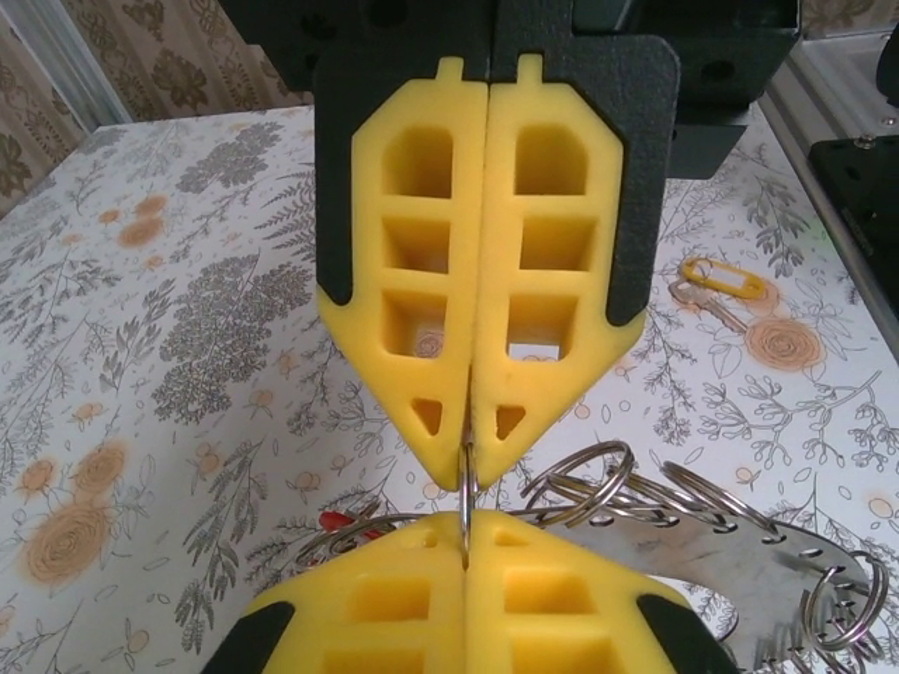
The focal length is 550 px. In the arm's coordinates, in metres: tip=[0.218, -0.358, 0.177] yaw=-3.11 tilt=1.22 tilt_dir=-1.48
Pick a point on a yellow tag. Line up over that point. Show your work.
Yellow tag: pixel (707, 273)
Spot straight below the gripper: (464, 538)
Gap right in the image ≈ 0.135 m
Gap up in the image ≈ 0.228 m
Image right, in the arm's axes = (cos(yaw), sin(yaw)) = (cos(-3.11), sin(-3.11)) = (-1.000, -0.032)
Image up, in the arm's axes = (-sin(yaw), cos(yaw)) = (0.032, -1.000)
Move = gap right · image right + gap up · image up = 0.135 · (-1.000, -0.032) + 0.228 · (0.032, -1.000) = (-0.128, -0.232) m
Goal = tip + move = (0.218, -0.358) + (-0.128, -0.232) = (0.090, -0.590) m
Distance to move = √((-0.128)² + (-0.232)²) = 0.265 m
Lined up already (within 0.02 m)? 0.265 ≥ 0.02, so no
